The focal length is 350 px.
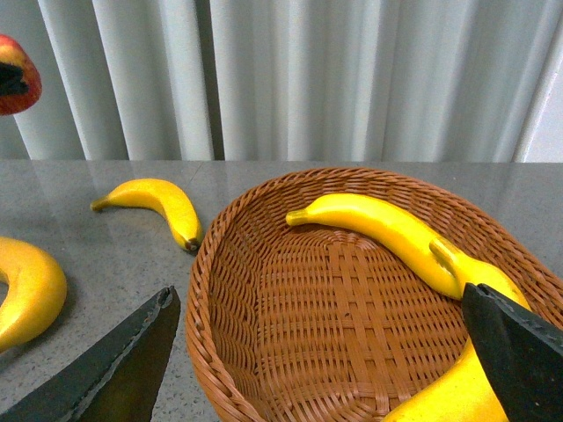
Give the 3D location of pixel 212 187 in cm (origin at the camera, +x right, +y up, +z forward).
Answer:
(-10.4, 4.1, 52.5)

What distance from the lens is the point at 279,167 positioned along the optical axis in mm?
597

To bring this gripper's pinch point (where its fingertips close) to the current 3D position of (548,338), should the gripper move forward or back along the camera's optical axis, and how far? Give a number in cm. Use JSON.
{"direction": "back", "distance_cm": 2.8}

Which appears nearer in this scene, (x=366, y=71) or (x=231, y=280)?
(x=231, y=280)

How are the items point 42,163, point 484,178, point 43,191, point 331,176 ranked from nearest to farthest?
point 331,176
point 43,191
point 484,178
point 42,163

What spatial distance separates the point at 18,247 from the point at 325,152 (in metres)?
0.488

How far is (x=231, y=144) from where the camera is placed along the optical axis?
0.619 metres

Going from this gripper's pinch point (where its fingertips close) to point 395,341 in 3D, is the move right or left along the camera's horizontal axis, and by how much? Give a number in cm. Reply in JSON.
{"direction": "right", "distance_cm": 7.7}

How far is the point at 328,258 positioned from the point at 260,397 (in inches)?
6.36

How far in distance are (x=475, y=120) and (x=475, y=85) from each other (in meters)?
0.060

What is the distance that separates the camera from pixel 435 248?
0.284m

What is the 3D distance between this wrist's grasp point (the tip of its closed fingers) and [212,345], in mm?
119

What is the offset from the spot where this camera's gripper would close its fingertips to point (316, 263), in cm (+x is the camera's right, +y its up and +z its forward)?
(2.5, -2.4, 24.2)

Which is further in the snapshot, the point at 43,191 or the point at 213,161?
the point at 213,161

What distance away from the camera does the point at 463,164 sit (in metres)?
0.605

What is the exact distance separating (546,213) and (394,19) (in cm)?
34.7

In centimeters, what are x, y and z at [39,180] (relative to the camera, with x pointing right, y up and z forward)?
(-38.5, 5.5, 55.0)

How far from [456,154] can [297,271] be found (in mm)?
464

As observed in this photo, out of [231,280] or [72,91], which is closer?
[231,280]

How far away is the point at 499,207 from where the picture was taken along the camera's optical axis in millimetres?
467

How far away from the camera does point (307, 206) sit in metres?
0.401

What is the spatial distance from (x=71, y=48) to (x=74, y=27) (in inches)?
1.23

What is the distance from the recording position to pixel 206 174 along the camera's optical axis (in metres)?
0.569

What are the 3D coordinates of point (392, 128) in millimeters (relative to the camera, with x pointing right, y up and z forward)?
(198, 155, 626)

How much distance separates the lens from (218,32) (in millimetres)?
518

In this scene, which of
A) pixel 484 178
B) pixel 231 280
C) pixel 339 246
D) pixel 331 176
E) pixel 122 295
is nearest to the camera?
pixel 231 280

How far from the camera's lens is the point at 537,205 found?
0.471 m
